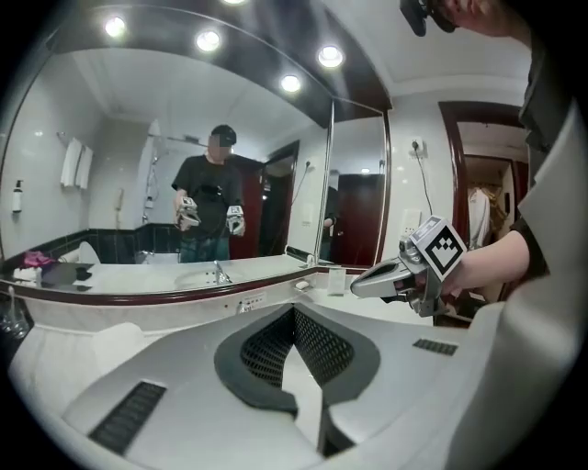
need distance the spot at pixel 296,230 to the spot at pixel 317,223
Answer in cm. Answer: 24.5 centimetres.
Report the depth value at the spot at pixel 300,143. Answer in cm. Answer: 123.6 centimetres.
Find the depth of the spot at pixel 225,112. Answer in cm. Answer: 103.1 centimetres.
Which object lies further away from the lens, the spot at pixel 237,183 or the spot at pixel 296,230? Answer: The spot at pixel 296,230.
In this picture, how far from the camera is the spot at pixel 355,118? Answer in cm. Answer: 80.6 centimetres.
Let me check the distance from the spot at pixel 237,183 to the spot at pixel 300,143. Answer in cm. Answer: 75.1 centimetres.
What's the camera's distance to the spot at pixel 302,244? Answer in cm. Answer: 117.7 centimetres.
